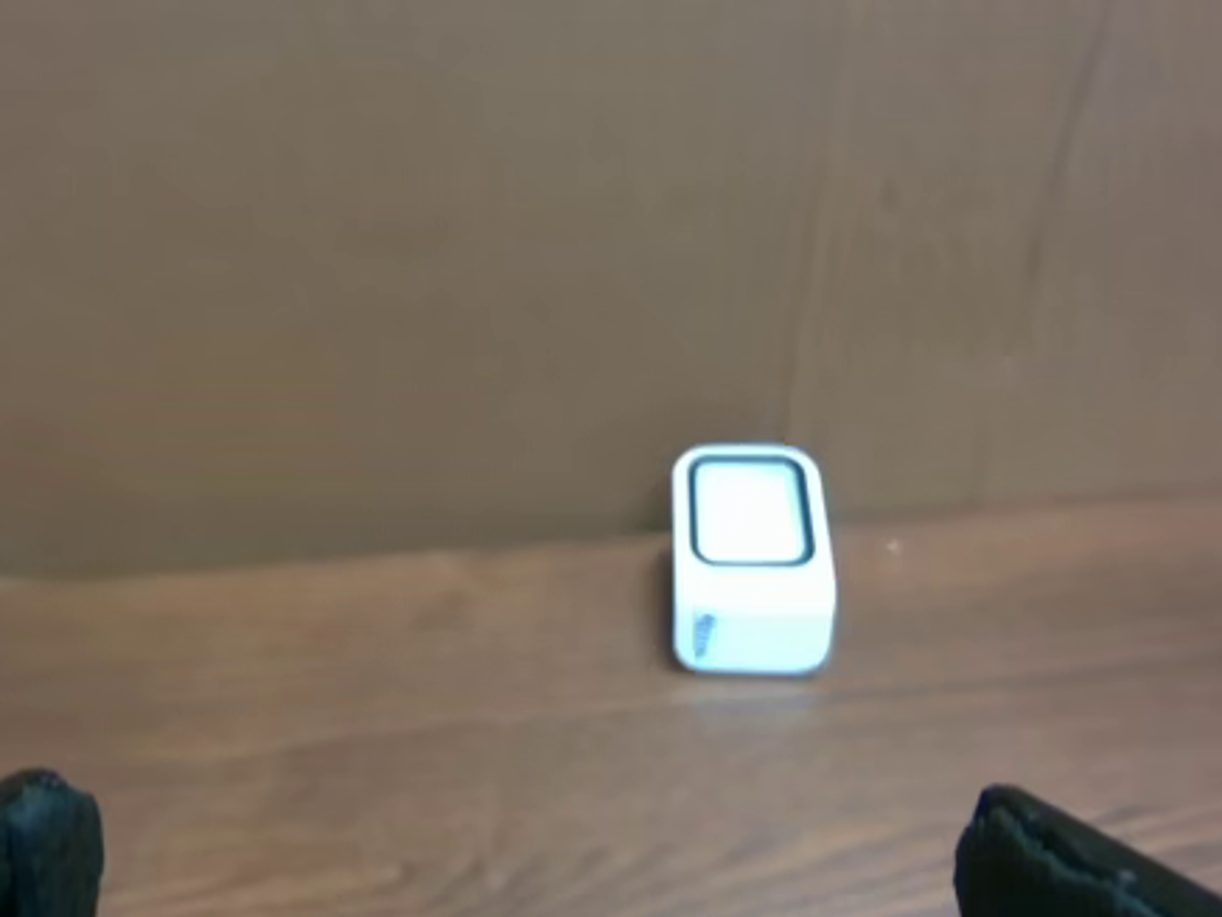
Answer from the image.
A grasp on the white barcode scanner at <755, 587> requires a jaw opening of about 90 mm.
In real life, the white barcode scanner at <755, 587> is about 142 mm long.
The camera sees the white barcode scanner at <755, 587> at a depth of 519 mm.
